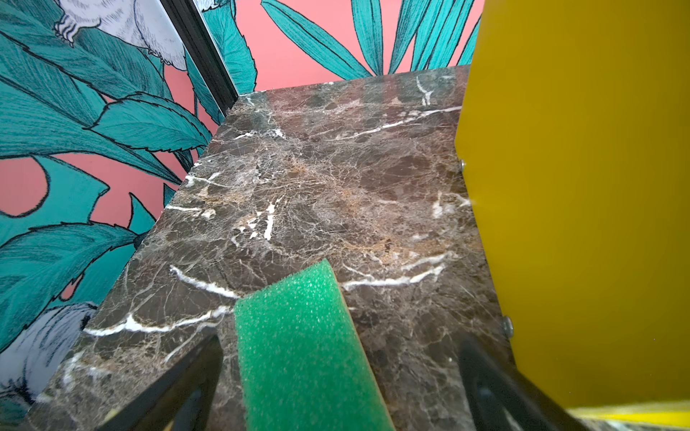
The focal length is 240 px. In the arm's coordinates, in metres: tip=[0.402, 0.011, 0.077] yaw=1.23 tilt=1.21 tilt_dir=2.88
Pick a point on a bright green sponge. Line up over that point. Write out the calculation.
Bright green sponge: pixel (302, 354)
Where the gripper would land: (351, 372)
Gap right in the image ≈ -0.028 m
Gap up in the image ≈ 0.009 m
Image right, in the arm's axes = (cos(yaw), sin(yaw)) = (cos(1.23), sin(1.23)) = (0.334, 0.942)
Image up, in the arm's axes = (-sin(yaw), cos(yaw)) = (-0.942, 0.334)
Move = gap right × image right + gap up × image up = -0.028 × (0.334, 0.942) + 0.009 × (-0.942, 0.334) = (-0.018, -0.023) m
Goal = tip + move = (0.402, 0.011) + (-0.018, -0.023) = (0.384, -0.012) m
Length of the move = √((-0.018)² + (-0.023)²) = 0.029 m
Already lined up (within 0.02 m)? 0.029 ≥ 0.02, so no
